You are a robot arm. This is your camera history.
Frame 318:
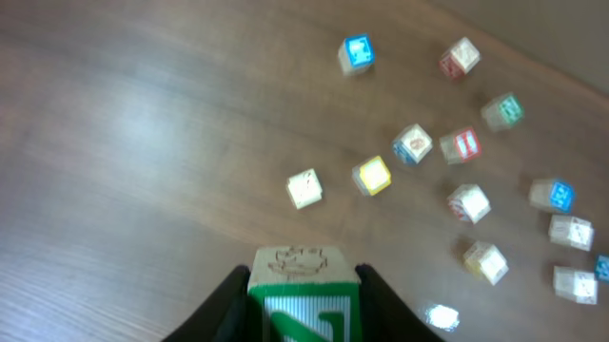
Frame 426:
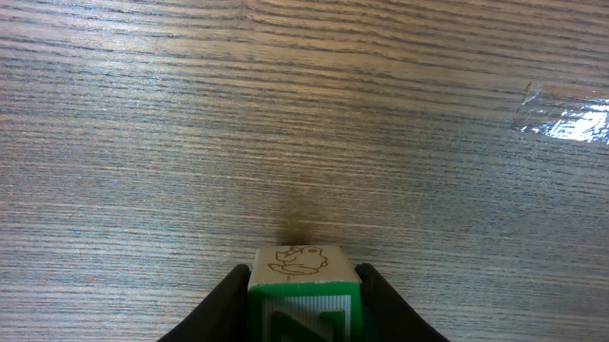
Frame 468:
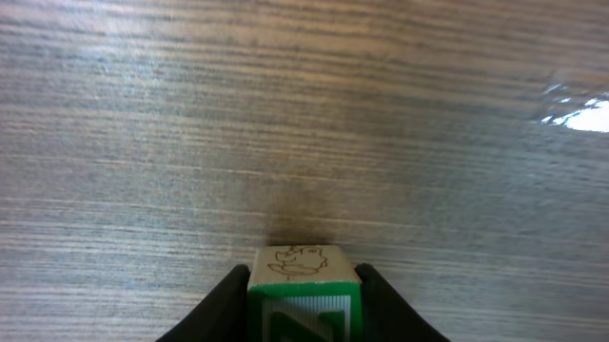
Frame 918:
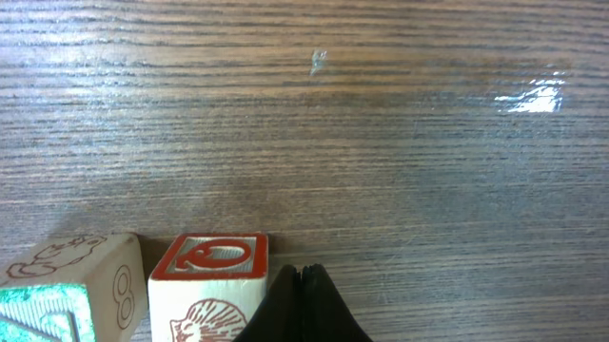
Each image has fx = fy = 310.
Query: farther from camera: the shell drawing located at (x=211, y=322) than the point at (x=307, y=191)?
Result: No.
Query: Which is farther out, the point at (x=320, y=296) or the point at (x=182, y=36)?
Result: The point at (x=182, y=36).
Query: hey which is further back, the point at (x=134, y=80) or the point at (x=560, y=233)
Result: The point at (x=560, y=233).
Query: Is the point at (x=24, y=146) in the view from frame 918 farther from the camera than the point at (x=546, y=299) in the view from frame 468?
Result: No.
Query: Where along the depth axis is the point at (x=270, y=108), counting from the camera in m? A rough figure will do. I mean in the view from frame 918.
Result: 0.10 m.
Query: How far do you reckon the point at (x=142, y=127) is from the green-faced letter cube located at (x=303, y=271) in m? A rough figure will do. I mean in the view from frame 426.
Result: 0.07 m.
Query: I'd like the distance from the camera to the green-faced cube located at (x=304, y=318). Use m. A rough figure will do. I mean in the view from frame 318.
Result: 0.08 m.
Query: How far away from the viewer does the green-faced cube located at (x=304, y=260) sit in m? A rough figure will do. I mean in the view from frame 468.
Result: 0.10 m.
